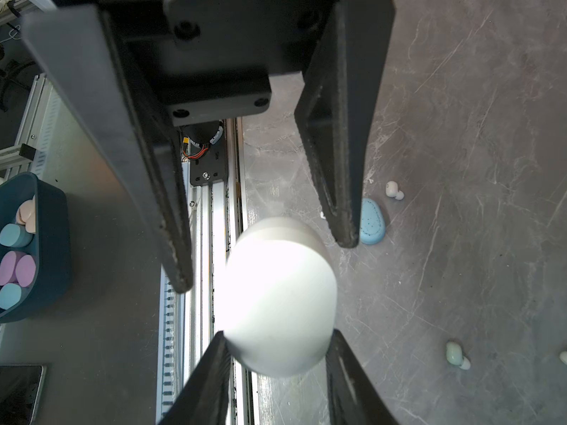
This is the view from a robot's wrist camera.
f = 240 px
* **shallower of the spot at (447, 64) and the spot at (544, 285):** spot at (544, 285)
* **farther from lens, the spot at (343, 26) or the spot at (432, 259):** spot at (432, 259)
* **the spot at (503, 335) z-depth (meters):** 0.275
